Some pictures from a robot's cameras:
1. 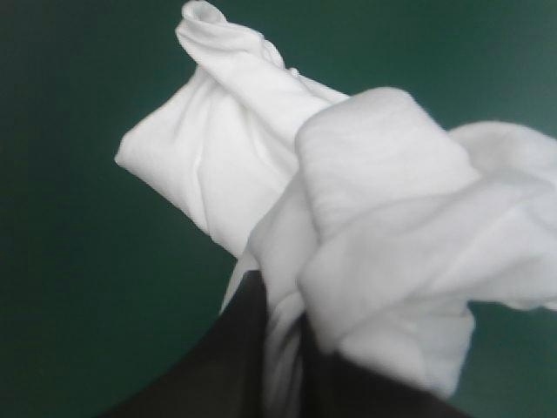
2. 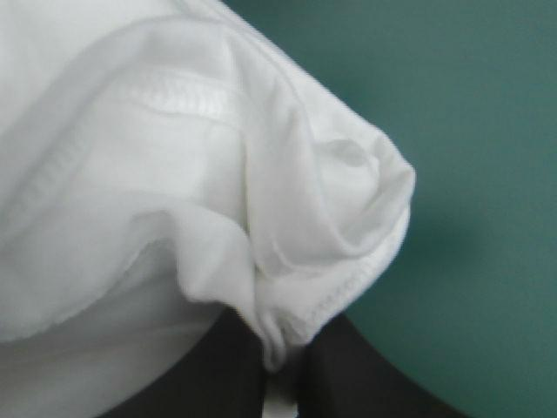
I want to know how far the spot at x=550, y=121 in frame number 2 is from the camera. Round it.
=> approximately 12 cm
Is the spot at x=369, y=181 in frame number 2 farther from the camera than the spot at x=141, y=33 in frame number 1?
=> no
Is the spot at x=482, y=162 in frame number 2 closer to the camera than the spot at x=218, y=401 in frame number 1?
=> no
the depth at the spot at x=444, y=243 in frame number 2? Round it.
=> approximately 13 cm
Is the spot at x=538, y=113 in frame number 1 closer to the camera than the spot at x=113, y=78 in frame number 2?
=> no
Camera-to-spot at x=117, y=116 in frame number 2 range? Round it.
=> approximately 12 cm
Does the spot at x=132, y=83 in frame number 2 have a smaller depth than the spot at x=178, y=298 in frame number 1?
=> yes
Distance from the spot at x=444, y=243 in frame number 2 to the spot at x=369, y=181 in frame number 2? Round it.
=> approximately 3 cm
